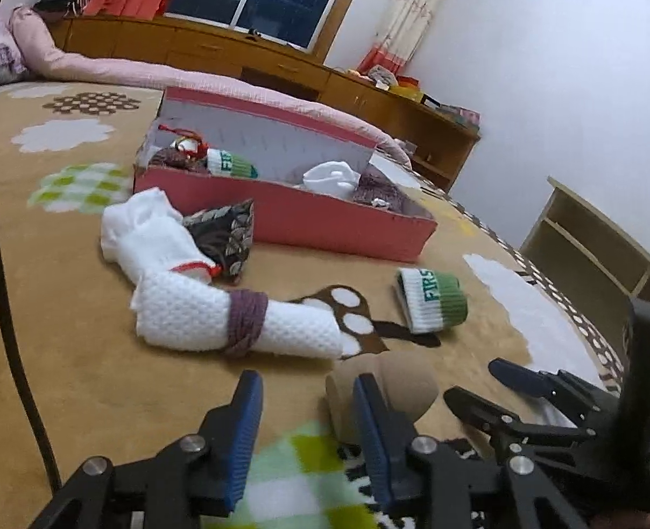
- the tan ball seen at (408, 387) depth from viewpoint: 0.126 m
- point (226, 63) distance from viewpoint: 1.868 m
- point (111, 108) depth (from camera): 0.486 m
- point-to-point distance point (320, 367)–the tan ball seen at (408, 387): 0.058 m
